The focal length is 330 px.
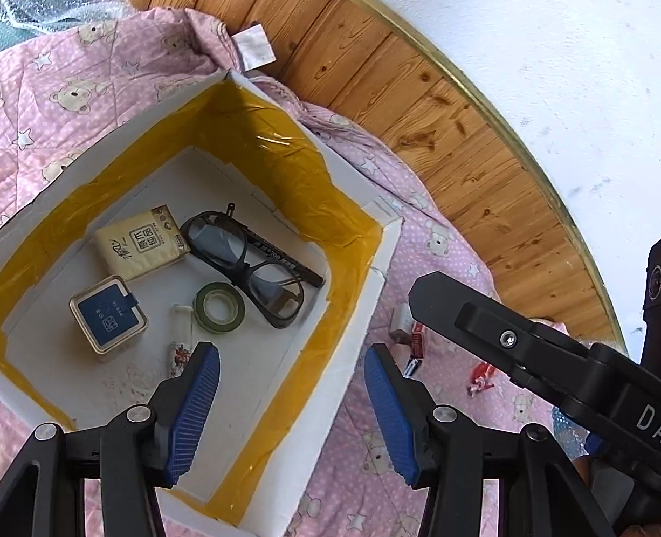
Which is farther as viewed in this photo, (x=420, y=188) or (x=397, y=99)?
(x=420, y=188)

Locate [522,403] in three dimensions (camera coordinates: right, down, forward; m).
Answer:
(0.400, 0.272, 0.558)

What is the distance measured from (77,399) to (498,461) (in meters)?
0.275

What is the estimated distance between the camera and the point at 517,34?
30.2 cm

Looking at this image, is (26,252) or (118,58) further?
(118,58)

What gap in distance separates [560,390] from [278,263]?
0.288 m

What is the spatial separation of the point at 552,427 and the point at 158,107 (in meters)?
0.939

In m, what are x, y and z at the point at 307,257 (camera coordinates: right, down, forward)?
(-0.027, -0.013, 0.384)

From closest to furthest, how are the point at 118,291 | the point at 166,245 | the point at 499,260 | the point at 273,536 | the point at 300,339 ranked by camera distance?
the point at 273,536, the point at 118,291, the point at 166,245, the point at 300,339, the point at 499,260

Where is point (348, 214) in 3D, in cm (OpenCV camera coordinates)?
(1.9, -5.7, 34.5)

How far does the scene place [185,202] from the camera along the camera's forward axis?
1.016ft

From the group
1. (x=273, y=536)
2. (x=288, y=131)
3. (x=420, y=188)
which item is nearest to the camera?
(x=273, y=536)

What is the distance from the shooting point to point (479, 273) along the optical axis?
55.4cm

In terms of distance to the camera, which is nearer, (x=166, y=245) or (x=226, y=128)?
(x=166, y=245)

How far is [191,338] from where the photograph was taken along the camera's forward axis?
26.6 cm

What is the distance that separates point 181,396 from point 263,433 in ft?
0.604

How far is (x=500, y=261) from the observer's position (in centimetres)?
58.6

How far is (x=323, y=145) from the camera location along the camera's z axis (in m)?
0.293

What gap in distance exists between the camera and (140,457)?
5.8cm

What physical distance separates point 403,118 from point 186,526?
0.515 meters

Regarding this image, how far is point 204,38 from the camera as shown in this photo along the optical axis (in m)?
0.368

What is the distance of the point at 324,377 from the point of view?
0.754ft

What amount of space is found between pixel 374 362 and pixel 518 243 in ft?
1.810
